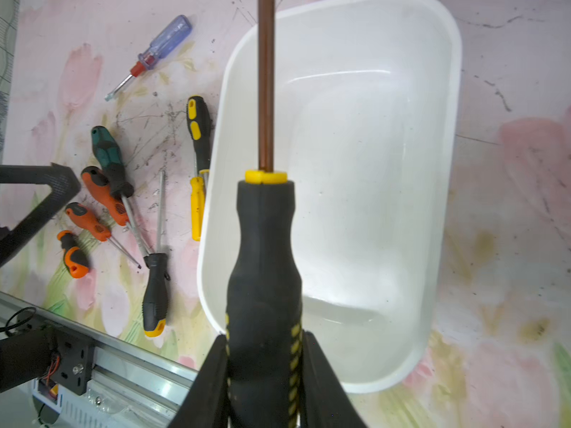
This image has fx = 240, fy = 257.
Question: For this image, is pixel 448,244 less than 100 millimeters away from the camera? Answer yes or no.
Answer: No.

Question: How far off is pixel 124,255 from whoever took this picture?
Answer: I'd say 315 millimeters.

Question: Can you tell how far pixel 40,98 is from the camera?
Answer: About 410 millimeters.

Question: Of pixel 173,330 and pixel 508,293, which is a longer way from the camera?
Answer: Probably pixel 173,330.

Question: What depth would a depth sensor at the camera report for pixel 500,320?
Answer: About 192 millimeters from the camera.

